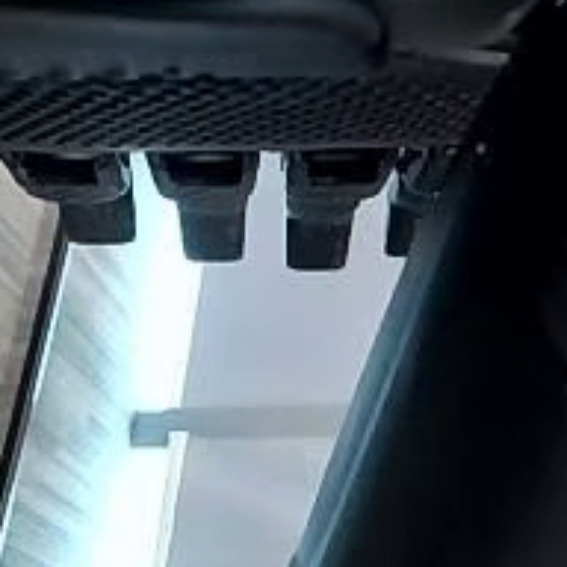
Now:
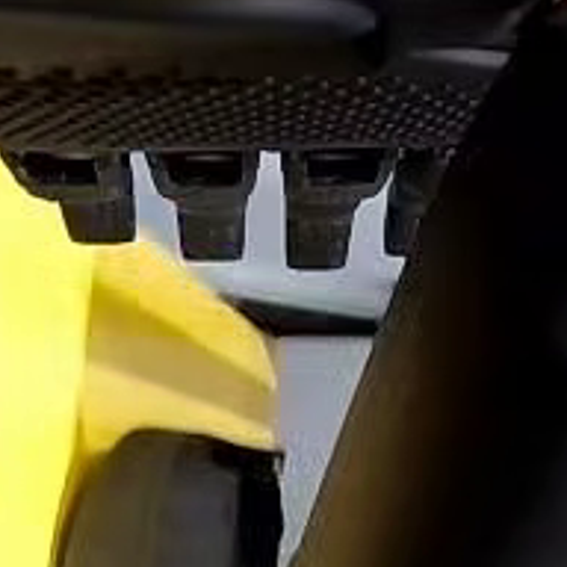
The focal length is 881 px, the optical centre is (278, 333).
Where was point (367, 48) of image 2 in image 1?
on the gripper
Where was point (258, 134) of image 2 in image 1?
on the gripper
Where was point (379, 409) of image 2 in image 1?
on the gripper
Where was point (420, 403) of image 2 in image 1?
on the gripper
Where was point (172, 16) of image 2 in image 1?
on the gripper
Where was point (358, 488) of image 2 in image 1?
on the gripper
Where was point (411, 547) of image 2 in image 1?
on the gripper
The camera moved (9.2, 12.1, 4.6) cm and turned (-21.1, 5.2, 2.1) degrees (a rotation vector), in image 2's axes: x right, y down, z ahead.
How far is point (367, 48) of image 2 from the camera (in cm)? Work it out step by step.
In image 1: it moves with the camera, so can't triangulate
Depth ≈ 6.3 cm
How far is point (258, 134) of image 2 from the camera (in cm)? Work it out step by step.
In image 1: it moves with the camera, so can't triangulate
Depth ≈ 9.1 cm
